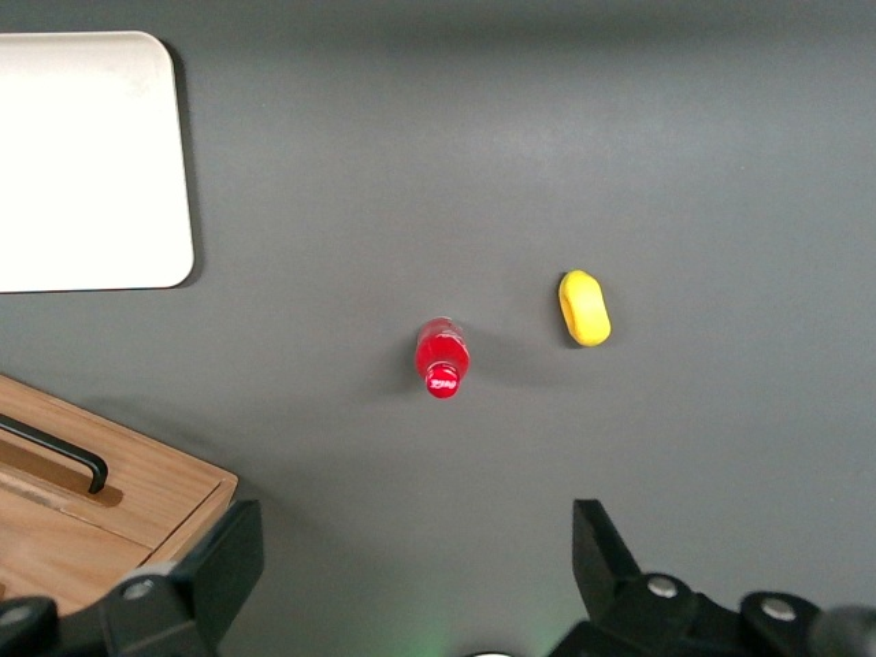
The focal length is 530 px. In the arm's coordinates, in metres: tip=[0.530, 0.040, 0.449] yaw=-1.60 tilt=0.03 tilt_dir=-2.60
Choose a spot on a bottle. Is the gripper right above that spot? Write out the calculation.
Bottle: pixel (442, 355)
Spot straight below the gripper: (430, 313)
Error right in the image ≈ 0.013 m
Error up in the image ≈ -0.025 m
Image right, in the arm's axes = (cos(yaw), sin(yaw)) = (cos(-1.60), sin(-1.60)) = (-0.029, -1.000)
Image up, in the arm's axes = (-sin(yaw), cos(yaw)) = (1.000, -0.029)
Move = error right * image right + error up * image up = 0.013 * (-0.029, -1.000) + (-0.025) * (1.000, -0.029) = (-0.025, -0.012) m
Goal = tip + move = (0.530, 0.040) + (-0.025, -0.012) = (0.505, 0.028) m
Length of the move = sqrt((-0.025)^2 + (-0.012)^2) = 0.028 m
Lined up (within 0.02 m)? 0.028 >= 0.02, so no
